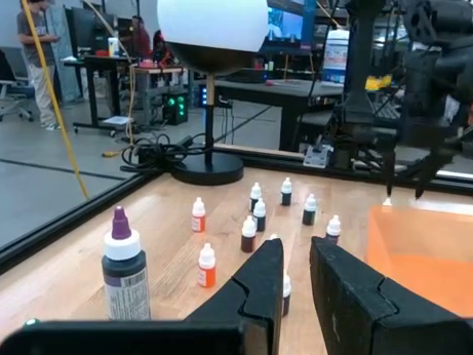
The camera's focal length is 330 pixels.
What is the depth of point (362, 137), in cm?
66.6
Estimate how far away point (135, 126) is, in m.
4.428
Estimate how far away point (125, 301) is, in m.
0.269
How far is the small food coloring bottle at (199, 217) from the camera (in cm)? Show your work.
Physical span ≈ 5.1 cm
Edge pixels: (199, 197), (199, 232)
Apparent span = 232 - 197 = 35 px
Depth = focal length · physical span / apparent span = 330 · 5.1 / 35 = 48.1 cm
